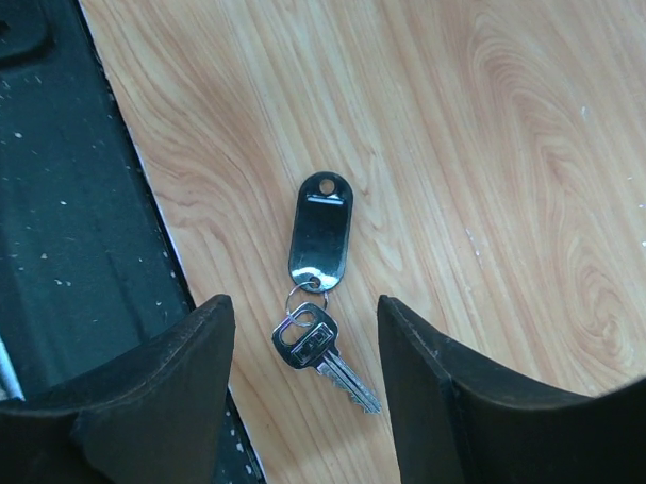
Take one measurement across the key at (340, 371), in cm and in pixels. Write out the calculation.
Physical size ~ 5.4 cm
Opposite edges: (286, 317), (380, 411)
Size in the image = sqrt((380 - 286)**2 + (411 - 317)**2) = 133 px
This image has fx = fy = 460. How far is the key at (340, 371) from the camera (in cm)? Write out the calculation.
Distance = focal length * physical size / size in the image = 460 * 5.4 / 133 = 18.7 cm
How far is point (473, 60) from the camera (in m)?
0.208
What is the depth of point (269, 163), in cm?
18.5
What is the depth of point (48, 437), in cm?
4.7
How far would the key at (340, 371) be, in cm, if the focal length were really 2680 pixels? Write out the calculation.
Distance = focal length * physical size / size in the image = 2680 * 5.4 / 133 = 108.8 cm
